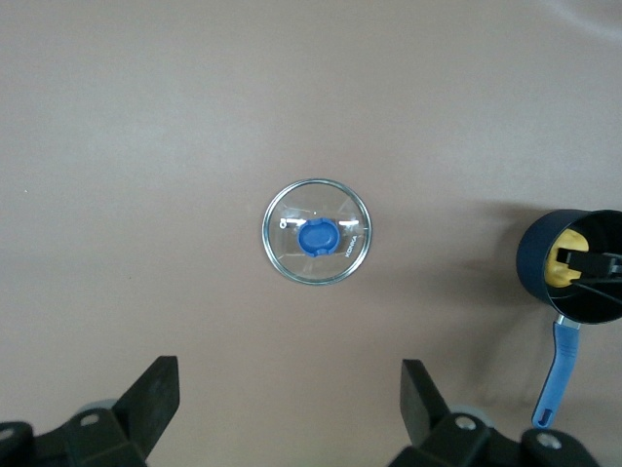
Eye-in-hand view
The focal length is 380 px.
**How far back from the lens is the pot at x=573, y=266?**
52.0 cm

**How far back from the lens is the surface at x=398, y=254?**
61.9 cm

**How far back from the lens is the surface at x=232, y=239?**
61.2 cm

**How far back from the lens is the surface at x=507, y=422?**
66.6 cm

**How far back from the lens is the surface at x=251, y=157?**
59.4 cm

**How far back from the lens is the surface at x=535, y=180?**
60.5 cm

